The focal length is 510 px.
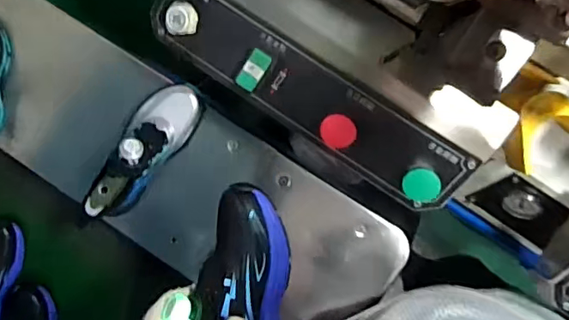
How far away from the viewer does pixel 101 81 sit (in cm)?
75.2

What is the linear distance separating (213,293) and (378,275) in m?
0.35

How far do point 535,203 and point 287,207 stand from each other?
1.286 feet

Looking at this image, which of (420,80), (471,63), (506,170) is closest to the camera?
(471,63)

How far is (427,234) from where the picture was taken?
1.43m

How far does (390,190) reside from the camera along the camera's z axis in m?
0.66

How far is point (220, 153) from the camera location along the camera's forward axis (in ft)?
2.62

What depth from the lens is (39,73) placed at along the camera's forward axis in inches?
30.52

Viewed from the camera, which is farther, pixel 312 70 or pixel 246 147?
pixel 246 147

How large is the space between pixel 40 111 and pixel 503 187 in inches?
28.32

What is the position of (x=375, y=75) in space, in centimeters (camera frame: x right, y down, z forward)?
(10.1, -9.7, 59.5)

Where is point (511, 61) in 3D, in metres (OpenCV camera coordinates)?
(0.205, -0.093, 0.496)

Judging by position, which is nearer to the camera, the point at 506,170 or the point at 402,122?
the point at 402,122

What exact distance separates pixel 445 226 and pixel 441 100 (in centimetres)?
84.5

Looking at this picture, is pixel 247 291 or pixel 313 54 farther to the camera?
pixel 313 54

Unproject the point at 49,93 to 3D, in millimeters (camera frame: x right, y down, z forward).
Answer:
(-381, -107, 775)

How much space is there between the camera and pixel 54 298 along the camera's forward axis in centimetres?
81.9

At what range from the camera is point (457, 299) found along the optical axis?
0.66 meters

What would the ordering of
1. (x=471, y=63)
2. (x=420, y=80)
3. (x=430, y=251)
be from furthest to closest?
(x=430, y=251) > (x=420, y=80) > (x=471, y=63)

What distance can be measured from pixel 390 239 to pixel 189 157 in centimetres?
32.1

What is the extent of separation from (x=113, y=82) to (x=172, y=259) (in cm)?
28.5

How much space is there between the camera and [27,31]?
2.510 feet

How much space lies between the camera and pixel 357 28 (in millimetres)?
594
